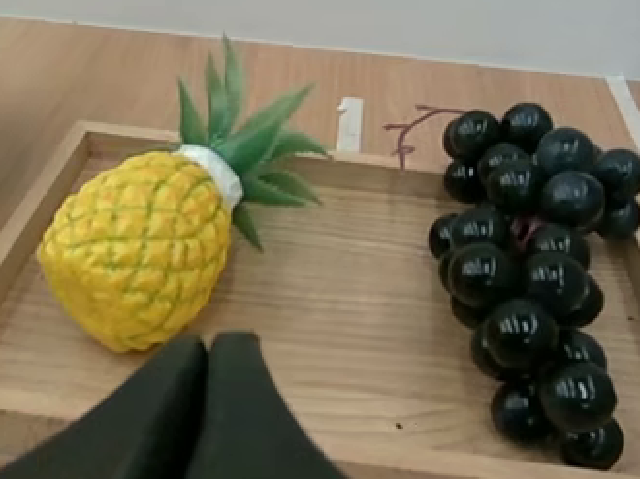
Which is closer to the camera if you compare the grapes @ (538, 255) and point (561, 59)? Should be the grapes @ (538, 255).
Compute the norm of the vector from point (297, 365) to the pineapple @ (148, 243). My estimate is 72 millimeters.
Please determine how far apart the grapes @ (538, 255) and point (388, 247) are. That's roughly 90 millimeters.
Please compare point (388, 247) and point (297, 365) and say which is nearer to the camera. Should be point (297, 365).
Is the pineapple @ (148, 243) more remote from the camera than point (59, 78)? no
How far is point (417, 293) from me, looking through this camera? Estimated at 303 millimeters.
